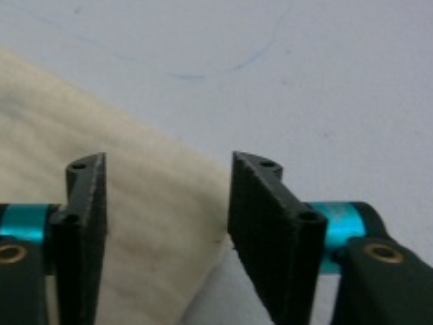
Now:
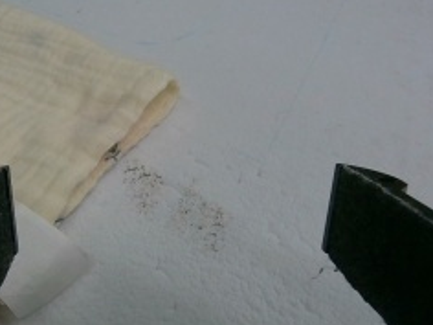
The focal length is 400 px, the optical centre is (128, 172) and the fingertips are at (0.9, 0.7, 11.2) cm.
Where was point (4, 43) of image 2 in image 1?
out of view
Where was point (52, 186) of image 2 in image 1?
out of view
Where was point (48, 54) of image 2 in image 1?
[30, 136]
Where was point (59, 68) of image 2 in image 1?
[50, 168]
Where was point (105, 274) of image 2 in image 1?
out of view
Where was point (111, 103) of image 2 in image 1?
[142, 255]
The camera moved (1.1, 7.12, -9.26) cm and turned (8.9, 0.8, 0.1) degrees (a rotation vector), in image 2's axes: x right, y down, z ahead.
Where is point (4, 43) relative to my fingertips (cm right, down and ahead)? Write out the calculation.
Match in image 1: out of view, so can't triangulate
Estimated depth ≈ 22.2 cm
Right of the camera = (x − centre x) × depth / focal length = (4 − 128) × 22.2 / 400 = -6.9 cm
Down from the camera = (y − centre y) × depth / focal length = (43 − 172) × 22.2 / 400 = -7.2 cm
From the fingertips = (right, down, depth) − fingertips = (-6.9, -7.2, 22.2) − (0.9, 0.7, 11.2) = (-7.8, -7.9, 11.0) cm
Would the fingertips close on that exact spot? no
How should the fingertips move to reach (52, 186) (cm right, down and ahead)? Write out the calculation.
Match in image 1: out of view, so can't triangulate
Estimated depth ≈ 15.8 cm
Right of the camera = (x − centre x) × depth / focal length = (52 − 128) × 15.8 / 400 = -3.0 cm
Down from the camera = (y − centre y) × depth / focal length = (186 − 172) × 15.8 / 400 = 0.6 cm
From the fingertips = (right, down, depth) − fingertips = (-3.0, 0.6, 15.8) − (0.9, 0.7, 11.2) = (-3.9, -0.1, 4.6) cm
Would the fingertips close on that exact spot? no
